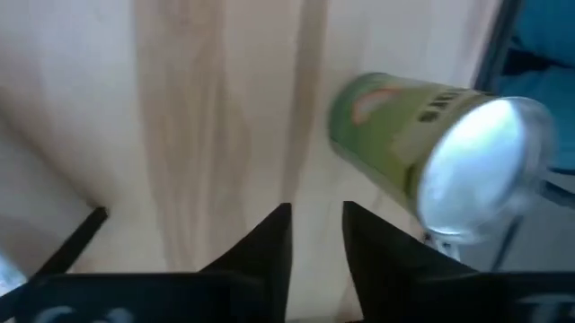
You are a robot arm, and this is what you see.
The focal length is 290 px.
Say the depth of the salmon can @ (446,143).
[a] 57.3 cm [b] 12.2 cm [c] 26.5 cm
b
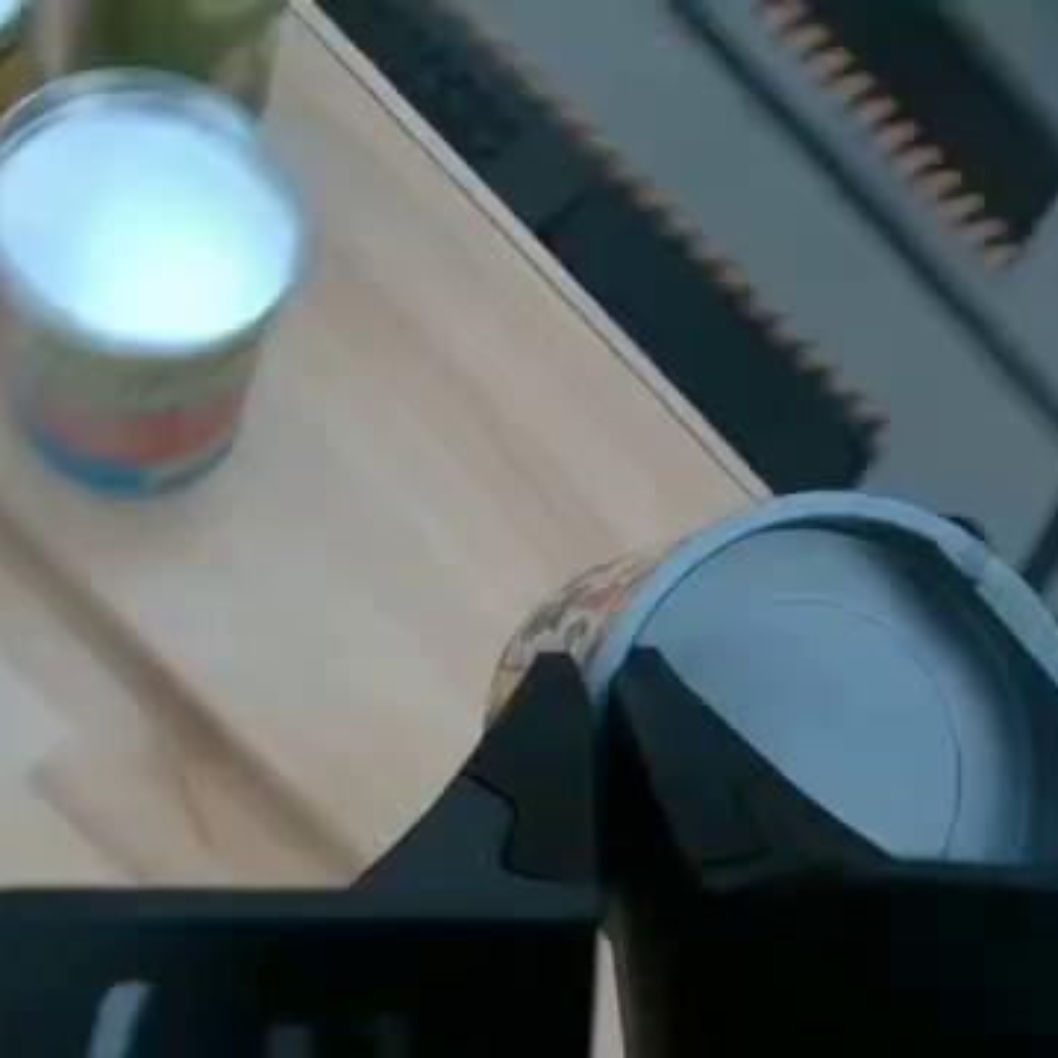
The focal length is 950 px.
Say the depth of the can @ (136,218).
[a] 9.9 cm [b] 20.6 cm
b
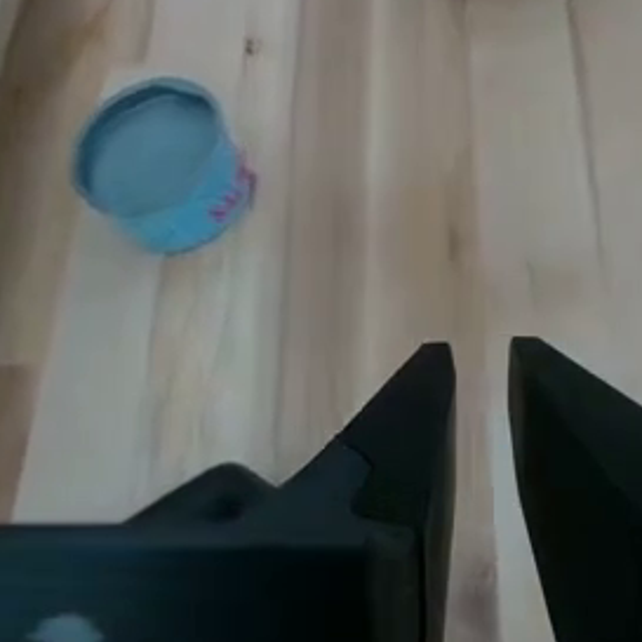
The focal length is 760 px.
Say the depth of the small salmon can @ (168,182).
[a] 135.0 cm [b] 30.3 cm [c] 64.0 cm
b
